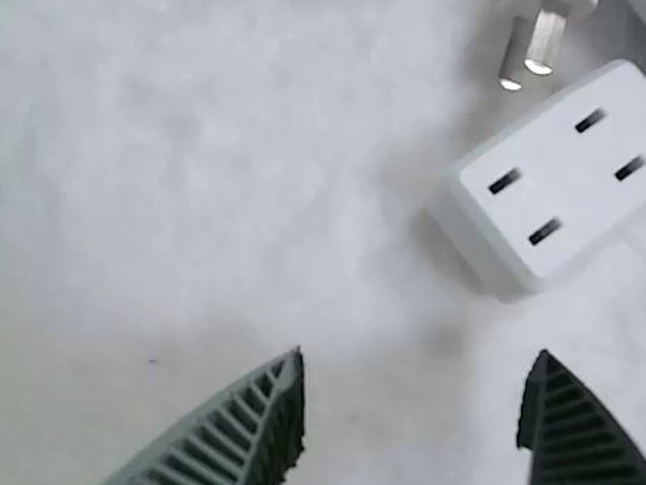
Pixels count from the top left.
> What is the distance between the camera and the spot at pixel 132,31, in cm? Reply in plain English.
In this image, the depth of the spot at pixel 132,31 is roughly 15.2 cm.
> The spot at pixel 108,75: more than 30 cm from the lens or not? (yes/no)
No.
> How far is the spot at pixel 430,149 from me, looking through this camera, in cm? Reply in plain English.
The distance from the camera to the spot at pixel 430,149 is 14.2 cm.
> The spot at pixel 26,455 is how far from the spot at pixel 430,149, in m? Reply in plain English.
The spot at pixel 26,455 lies at a distance from the spot at pixel 430,149 of about 0.109 m.
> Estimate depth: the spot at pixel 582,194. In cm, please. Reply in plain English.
From where the picture was taken, the spot at pixel 582,194 is about 11.7 cm away.
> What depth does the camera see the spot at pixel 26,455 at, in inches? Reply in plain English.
The range from the camera to the spot at pixel 26,455 is 5.4 in.
